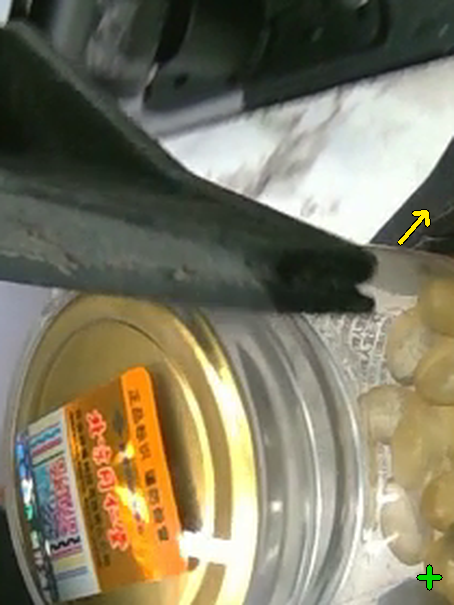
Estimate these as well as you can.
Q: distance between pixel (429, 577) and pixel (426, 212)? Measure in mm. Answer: 48 mm.
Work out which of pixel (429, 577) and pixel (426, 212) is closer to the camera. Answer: Pixel (429, 577).
